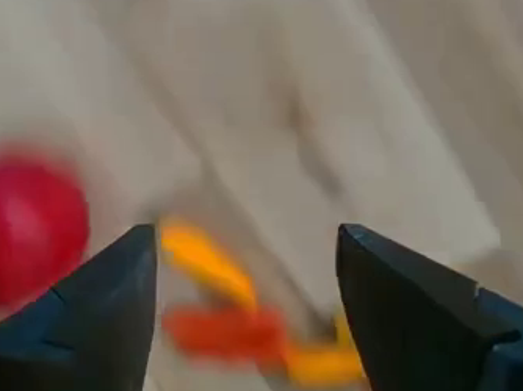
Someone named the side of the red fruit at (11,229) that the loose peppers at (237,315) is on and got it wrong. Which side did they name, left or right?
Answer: Left
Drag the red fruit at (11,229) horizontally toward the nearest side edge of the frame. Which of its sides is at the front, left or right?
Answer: Left
